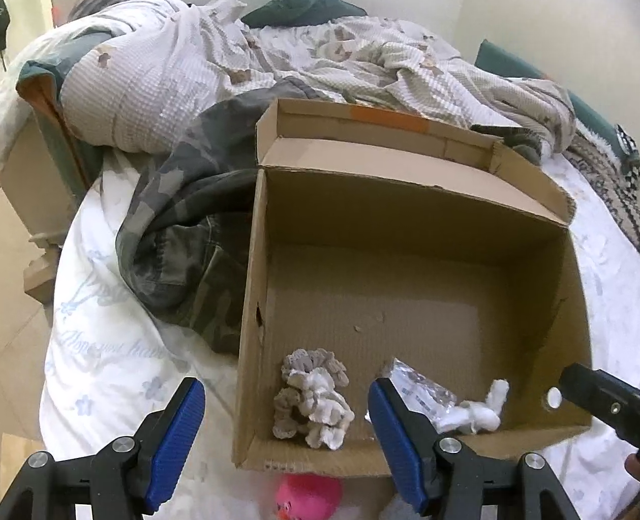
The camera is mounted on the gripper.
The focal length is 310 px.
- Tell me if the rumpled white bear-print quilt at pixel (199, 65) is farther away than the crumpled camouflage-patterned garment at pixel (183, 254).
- Yep
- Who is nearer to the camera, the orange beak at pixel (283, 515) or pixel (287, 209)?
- The orange beak at pixel (283, 515)
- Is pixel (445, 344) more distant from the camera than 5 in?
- Yep
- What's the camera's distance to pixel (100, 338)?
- 0.234 m
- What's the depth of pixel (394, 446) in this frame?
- 0.078 m
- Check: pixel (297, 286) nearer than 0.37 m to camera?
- Yep
